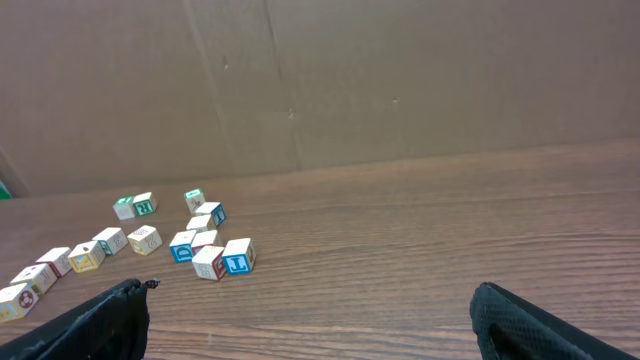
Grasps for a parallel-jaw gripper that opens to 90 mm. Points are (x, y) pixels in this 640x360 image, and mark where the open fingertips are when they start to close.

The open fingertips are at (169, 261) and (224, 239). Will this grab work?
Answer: Yes

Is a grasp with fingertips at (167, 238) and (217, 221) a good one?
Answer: No

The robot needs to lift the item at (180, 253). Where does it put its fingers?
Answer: [[167, 266], [227, 238]]

